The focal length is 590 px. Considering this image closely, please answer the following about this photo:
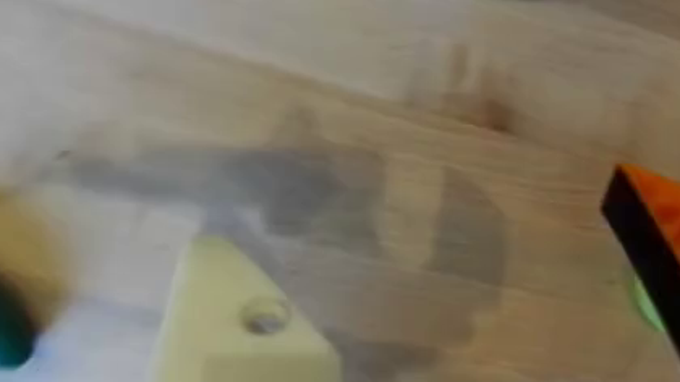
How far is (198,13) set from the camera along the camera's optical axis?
0.354m

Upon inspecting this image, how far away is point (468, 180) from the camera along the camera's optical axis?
0.375m

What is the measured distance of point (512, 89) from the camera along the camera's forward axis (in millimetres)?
388

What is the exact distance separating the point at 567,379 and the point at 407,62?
0.224 metres

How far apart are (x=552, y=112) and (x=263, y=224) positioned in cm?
20.4

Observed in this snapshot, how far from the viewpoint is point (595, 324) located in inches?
14.95

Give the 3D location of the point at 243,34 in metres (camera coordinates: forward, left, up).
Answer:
(0.358, 0.059, 0.095)

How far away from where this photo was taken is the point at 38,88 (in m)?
0.332

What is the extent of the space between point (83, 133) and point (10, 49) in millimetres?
63

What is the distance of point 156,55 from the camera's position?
347 millimetres

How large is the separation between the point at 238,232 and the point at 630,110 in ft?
0.902

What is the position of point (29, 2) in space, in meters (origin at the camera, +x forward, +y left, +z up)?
(0.337, 0.179, 0.109)

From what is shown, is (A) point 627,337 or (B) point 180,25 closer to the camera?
(B) point 180,25

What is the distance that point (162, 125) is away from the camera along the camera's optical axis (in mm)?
343

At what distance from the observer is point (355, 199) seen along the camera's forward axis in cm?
36.0

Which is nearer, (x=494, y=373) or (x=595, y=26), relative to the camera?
(x=494, y=373)

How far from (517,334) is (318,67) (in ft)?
0.680

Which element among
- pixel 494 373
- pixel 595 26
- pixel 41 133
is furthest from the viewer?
pixel 595 26

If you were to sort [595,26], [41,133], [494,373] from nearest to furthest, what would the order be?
[41,133], [494,373], [595,26]

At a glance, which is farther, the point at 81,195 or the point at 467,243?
the point at 467,243

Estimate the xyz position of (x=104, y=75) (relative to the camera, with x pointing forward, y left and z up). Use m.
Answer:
(0.340, 0.137, 0.067)

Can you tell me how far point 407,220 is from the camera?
1.196 feet

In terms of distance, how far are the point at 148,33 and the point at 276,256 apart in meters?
0.152
